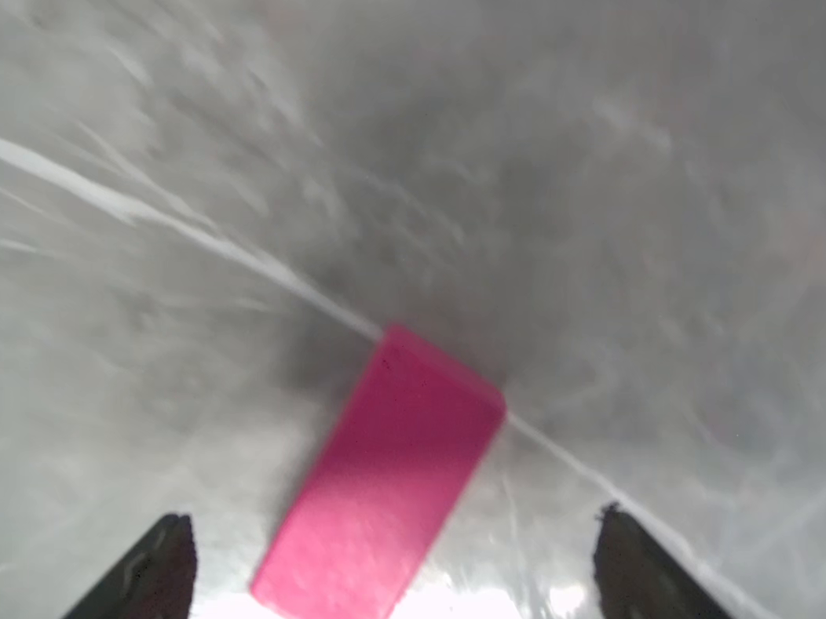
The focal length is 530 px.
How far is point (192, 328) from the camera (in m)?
0.126
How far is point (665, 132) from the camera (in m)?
0.115
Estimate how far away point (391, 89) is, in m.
0.120
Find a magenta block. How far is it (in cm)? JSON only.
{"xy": [421, 420], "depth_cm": 10.6}
